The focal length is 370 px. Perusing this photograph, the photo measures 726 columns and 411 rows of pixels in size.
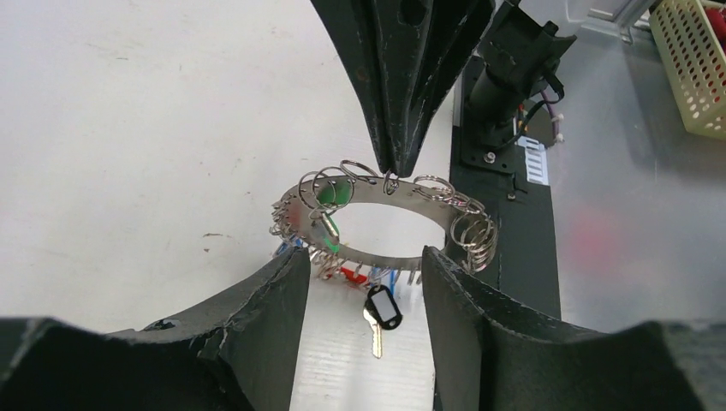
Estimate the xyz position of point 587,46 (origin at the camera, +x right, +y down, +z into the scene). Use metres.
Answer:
(0.355, -0.263, 0.595)

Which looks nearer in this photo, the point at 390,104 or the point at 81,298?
the point at 390,104

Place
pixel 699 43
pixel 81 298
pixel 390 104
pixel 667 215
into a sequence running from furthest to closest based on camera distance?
pixel 699 43 > pixel 667 215 > pixel 81 298 > pixel 390 104

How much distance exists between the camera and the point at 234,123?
44.2cm

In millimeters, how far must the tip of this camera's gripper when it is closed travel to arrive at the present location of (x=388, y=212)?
267

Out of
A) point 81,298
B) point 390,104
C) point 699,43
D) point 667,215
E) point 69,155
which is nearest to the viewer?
point 390,104

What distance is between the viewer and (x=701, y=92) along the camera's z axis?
51.1cm

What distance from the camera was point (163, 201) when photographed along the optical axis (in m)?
0.39

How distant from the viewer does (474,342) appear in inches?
2.96

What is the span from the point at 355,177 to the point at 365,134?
27.8cm

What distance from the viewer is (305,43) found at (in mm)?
515

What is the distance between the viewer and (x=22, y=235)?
13.83 inches

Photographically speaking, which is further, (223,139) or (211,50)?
(211,50)

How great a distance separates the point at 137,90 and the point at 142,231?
0.614ft

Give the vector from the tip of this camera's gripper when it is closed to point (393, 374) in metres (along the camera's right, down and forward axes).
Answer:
(0.024, 0.132, 0.188)

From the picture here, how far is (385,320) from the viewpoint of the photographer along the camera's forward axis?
347 millimetres

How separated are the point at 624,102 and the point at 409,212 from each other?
392 millimetres

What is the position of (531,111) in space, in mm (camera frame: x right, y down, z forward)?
(206, -124, 469)

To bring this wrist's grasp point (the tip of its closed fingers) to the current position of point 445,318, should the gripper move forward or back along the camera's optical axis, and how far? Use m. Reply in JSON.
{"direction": "back", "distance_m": 0.046}

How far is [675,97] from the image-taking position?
0.56 meters

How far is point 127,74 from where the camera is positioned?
449 millimetres

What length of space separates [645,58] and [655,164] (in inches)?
8.64

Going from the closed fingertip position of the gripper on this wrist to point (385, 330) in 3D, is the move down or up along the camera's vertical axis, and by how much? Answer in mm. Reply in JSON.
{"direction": "down", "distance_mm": 97}

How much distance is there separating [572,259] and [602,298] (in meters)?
0.05

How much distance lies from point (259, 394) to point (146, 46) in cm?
52.8

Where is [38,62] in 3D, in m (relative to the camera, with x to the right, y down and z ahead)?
(-0.396, -0.176, 0.441)

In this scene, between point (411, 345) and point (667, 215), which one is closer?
point (411, 345)
